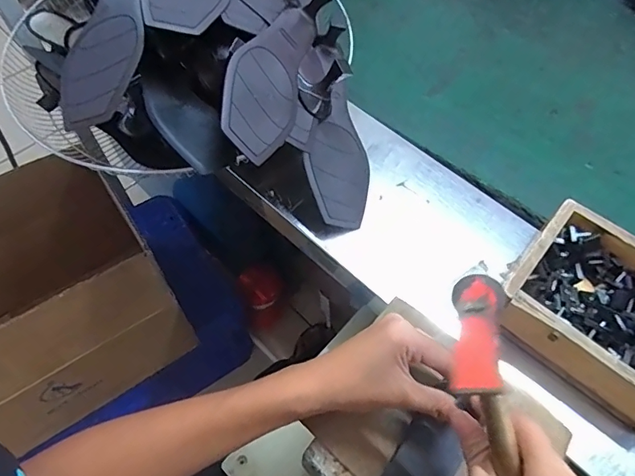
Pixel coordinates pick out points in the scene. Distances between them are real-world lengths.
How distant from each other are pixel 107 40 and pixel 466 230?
42.7cm

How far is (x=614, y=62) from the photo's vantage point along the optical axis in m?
0.725

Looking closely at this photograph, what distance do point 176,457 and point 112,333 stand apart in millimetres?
424

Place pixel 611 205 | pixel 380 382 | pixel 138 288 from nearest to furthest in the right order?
pixel 380 382 → pixel 611 205 → pixel 138 288

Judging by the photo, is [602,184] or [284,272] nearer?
[602,184]

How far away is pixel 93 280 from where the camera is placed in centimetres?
63.1

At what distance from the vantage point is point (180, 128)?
0.442m

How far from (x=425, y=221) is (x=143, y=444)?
1.201ft

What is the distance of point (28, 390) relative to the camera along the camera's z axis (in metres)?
0.688

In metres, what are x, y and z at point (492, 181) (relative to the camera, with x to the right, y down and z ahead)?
(0.232, -0.074, 0.604)

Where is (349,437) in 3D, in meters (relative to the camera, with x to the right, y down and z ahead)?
(0.027, 0.168, 0.388)

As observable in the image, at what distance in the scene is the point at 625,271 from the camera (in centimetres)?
47.6

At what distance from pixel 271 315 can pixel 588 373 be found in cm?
86.2

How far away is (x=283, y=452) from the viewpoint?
1.687ft

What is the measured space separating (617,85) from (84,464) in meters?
0.825

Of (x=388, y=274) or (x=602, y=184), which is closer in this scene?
(x=388, y=274)

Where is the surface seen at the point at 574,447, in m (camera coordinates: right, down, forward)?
(0.266, 0.218, 0.480)

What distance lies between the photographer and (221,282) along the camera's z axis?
1.133m

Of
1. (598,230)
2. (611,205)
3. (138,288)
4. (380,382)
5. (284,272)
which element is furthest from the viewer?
(284,272)

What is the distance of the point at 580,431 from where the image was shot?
482mm

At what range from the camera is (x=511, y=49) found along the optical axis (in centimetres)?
75.8

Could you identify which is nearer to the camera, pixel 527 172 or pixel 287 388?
pixel 287 388

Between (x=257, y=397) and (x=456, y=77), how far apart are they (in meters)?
0.587
